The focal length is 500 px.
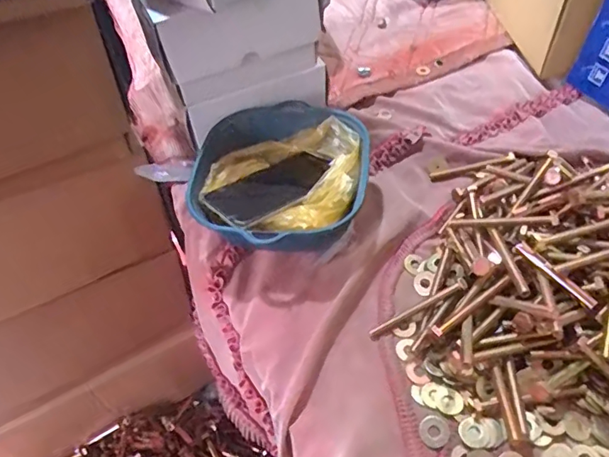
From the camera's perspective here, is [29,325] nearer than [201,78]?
No

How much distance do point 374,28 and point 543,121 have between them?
1.057ft

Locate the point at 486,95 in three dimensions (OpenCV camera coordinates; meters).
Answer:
(0.257, -0.187, 0.698)

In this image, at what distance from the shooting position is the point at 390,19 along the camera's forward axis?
841 mm

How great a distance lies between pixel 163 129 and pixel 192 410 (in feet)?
1.66

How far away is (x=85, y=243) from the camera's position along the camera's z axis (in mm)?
577

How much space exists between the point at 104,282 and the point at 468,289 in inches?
17.30

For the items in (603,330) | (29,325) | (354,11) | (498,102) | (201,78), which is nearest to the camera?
(603,330)

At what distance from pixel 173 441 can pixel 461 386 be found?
0.54 metres

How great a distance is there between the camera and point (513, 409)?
0.42 m

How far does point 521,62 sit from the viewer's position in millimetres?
736

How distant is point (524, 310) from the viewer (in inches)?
16.98

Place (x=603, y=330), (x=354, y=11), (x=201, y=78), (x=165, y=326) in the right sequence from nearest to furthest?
(x=603, y=330) → (x=201, y=78) → (x=165, y=326) → (x=354, y=11)

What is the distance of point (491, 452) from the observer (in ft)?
1.35

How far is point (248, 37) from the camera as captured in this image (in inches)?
20.25

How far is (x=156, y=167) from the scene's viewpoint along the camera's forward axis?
1.711ft

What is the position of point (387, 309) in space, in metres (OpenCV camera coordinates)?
(0.084, 0.082, 0.500)

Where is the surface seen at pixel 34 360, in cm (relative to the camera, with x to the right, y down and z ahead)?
(-34.2, 16.7, 62.9)

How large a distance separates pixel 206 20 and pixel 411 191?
0.30 m

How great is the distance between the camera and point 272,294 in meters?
0.51

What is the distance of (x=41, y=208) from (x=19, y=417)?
379 millimetres

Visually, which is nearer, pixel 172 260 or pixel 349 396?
pixel 349 396

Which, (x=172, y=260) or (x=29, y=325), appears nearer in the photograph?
(x=29, y=325)
